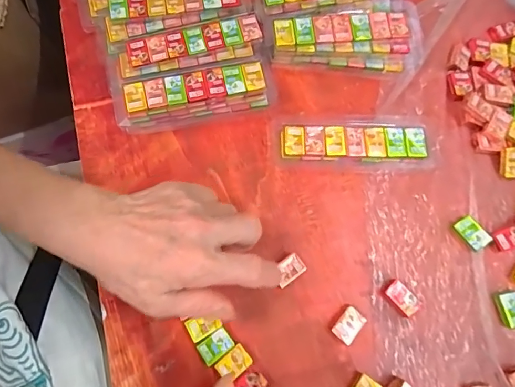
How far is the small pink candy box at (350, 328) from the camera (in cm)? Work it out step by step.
Endpoints: (358, 310), (339, 340)
True size ≈ 2.7 cm
Size in pixels = √((358 - 339)² + (340 - 310)²) = 36 px
Focal length ≈ 420 px
Distance = focal length · true size / size in pixels = 420 · 2.7 / 36 = 31.5 cm
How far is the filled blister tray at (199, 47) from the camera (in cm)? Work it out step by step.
Endpoints: (117, 59), (262, 32)
True size ≈ 13.6 cm
Size in pixels = √((262 - 117)² + (59 - 32)²) = 147 px
Distance = focal length · true size / size in pixels = 420 · 13.6 / 147 = 38.9 cm
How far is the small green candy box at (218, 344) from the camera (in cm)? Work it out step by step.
Endpoints: (201, 357), (230, 336)
True size ≈ 2.8 cm
Size in pixels = √((230 - 201)² + (357 - 336)²) = 36 px
Distance = focal length · true size / size in pixels = 420 · 2.8 / 36 = 32.7 cm
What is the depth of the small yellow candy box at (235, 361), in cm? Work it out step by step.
Endpoints: (219, 376), (247, 352)
True size ≈ 2.8 cm
Size in pixels = √((247 - 219)² + (376 - 352)²) = 37 px
Distance = focal length · true size / size in pixels = 420 · 2.8 / 37 = 31.8 cm
